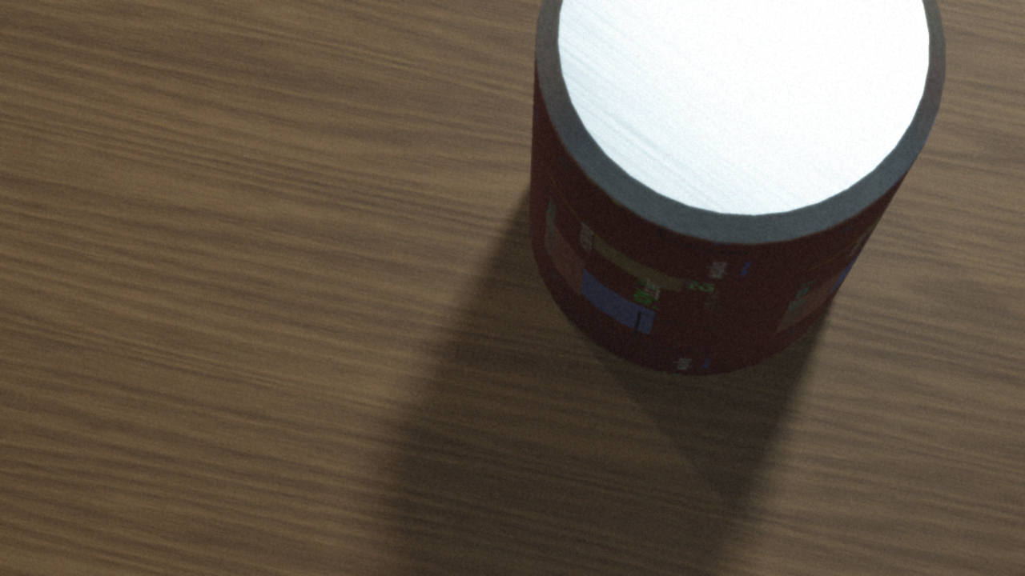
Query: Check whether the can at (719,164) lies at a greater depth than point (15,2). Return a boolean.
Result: false
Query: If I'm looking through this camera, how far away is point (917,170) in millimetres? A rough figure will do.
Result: 467 mm
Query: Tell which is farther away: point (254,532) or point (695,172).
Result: point (254,532)
